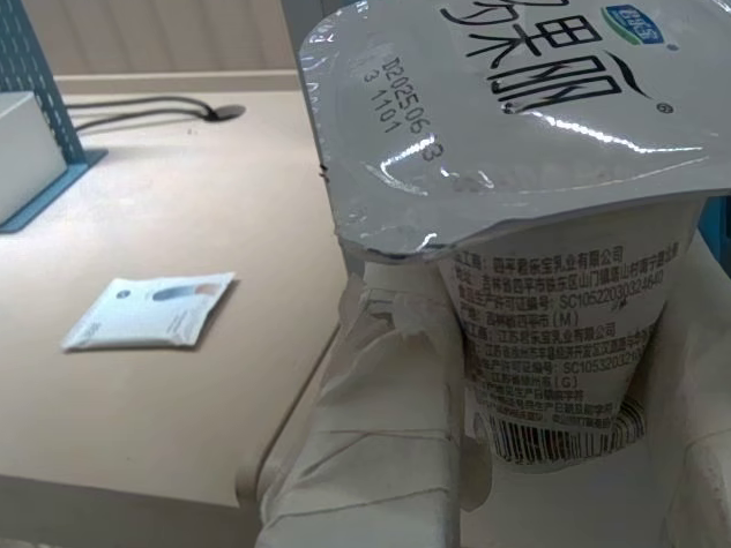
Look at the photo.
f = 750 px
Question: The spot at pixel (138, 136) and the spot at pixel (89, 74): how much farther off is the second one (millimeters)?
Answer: 162mm

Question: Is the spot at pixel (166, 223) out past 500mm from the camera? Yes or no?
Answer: yes

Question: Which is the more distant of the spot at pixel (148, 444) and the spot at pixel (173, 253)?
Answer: the spot at pixel (173, 253)

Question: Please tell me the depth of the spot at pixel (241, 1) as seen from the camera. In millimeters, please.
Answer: 1072mm

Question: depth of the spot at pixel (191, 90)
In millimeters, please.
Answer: 1166mm

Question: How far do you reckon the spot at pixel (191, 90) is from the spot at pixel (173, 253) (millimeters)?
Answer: 464mm

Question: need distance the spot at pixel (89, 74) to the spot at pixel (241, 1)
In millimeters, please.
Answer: 302mm

